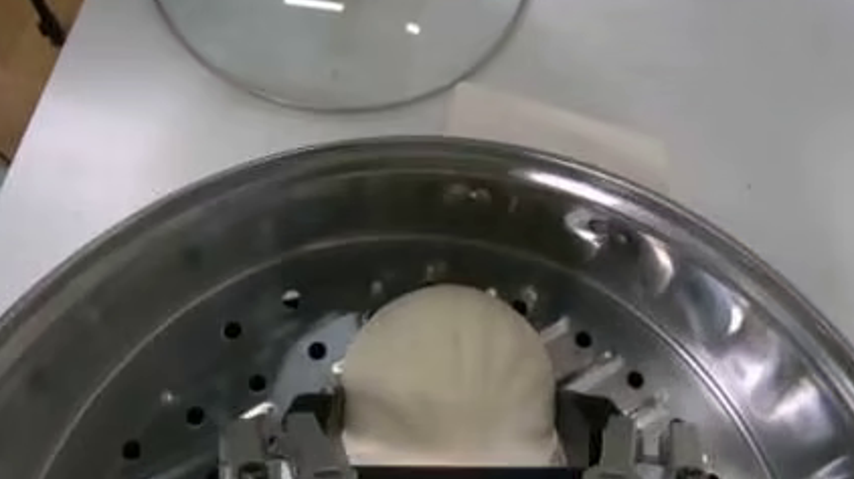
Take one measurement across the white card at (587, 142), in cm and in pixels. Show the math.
Actual span ≈ 15.1 cm
Edge pixels: (450, 105), (667, 164)
Apparent span = √((667 − 450)² + (164 − 105)²) = 225 px
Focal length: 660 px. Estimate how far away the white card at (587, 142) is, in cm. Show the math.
Distance from the camera = focal length × actual span / apparent span = 660 × 15.1 / 225 = 44.3 cm
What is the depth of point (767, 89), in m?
0.467
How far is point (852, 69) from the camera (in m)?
0.477
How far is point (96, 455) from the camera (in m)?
0.235
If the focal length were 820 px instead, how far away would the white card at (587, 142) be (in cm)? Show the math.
Distance from the camera = focal length × actual span / apparent span = 820 × 15.1 / 225 = 55.0 cm
